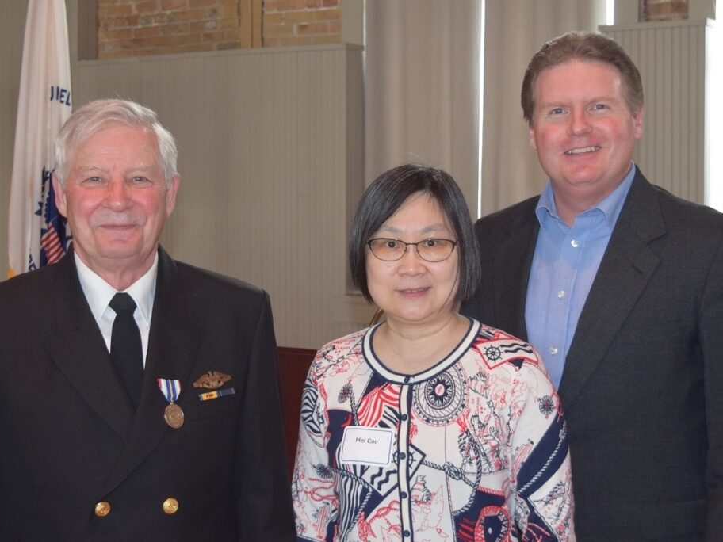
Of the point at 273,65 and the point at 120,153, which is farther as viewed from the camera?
the point at 273,65

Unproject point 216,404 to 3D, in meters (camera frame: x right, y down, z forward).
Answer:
(-0.30, 0.28, 1.93)

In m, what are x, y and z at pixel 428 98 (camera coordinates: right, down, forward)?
(0.39, -1.02, 5.50)

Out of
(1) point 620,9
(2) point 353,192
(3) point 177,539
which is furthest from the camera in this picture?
(2) point 353,192

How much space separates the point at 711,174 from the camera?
474 centimetres

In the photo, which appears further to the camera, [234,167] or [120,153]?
[234,167]

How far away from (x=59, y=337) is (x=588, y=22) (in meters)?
3.88

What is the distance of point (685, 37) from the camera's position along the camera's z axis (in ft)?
15.1

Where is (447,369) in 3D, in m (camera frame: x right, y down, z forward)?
(0.16, 0.19, 1.79)

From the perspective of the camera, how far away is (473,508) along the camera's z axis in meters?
1.71

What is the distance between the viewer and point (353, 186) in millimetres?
5703

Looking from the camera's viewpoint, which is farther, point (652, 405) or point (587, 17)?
point (587, 17)

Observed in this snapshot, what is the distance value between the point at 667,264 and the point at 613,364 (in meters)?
0.23

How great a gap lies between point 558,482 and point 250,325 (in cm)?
74

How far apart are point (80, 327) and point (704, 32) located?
374 centimetres

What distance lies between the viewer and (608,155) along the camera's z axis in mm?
1991

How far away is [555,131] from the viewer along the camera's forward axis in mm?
2022

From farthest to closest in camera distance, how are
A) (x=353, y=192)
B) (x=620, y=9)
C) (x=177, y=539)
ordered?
(x=353, y=192) → (x=620, y=9) → (x=177, y=539)

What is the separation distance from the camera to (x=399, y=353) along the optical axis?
186 cm

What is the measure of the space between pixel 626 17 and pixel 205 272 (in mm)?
3474

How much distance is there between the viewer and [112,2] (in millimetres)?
6660

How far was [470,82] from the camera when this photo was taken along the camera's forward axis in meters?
5.38

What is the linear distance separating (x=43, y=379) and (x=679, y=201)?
1.38 m
